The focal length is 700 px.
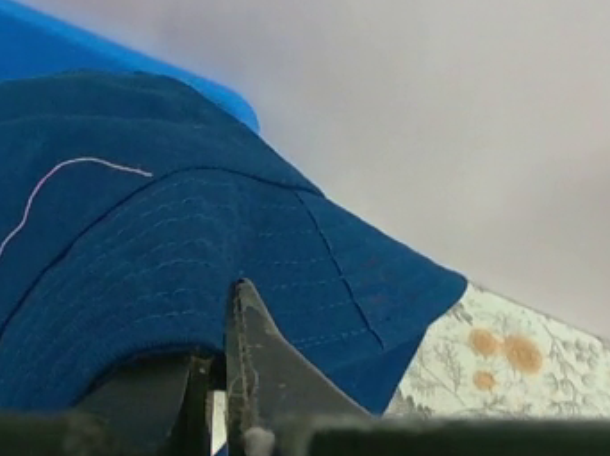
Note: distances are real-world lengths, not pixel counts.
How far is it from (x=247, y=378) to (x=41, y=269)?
61mm

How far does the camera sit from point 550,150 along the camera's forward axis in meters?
0.569

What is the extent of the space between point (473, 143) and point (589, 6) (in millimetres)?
147

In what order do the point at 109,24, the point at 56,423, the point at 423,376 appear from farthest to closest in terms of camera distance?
the point at 423,376 > the point at 109,24 > the point at 56,423

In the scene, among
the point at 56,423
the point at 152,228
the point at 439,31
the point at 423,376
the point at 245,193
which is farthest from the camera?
the point at 423,376

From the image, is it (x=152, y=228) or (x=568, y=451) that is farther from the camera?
(x=152, y=228)

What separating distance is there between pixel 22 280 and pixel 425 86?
0.465m

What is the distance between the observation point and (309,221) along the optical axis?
0.181m

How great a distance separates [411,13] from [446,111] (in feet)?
0.309

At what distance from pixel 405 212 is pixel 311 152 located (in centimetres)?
10.8

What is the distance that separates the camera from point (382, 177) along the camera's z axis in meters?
0.646

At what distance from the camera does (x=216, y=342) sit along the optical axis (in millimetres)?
103

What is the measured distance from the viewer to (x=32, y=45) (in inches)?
23.69

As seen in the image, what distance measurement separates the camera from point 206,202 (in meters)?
0.148

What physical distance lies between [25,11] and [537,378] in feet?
1.910

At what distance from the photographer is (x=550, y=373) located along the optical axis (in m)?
0.700

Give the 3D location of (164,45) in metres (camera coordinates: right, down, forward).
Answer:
(-0.122, -0.160, 0.595)

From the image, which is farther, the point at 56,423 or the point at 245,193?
the point at 245,193

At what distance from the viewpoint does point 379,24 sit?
0.521 meters

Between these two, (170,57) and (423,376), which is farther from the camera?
(423,376)

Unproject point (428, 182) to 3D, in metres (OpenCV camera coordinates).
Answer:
(0.108, -0.041, 0.636)

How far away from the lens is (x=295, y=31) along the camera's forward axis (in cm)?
54.5

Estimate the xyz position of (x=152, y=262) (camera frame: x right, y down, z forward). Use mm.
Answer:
(-28, 6, 128)
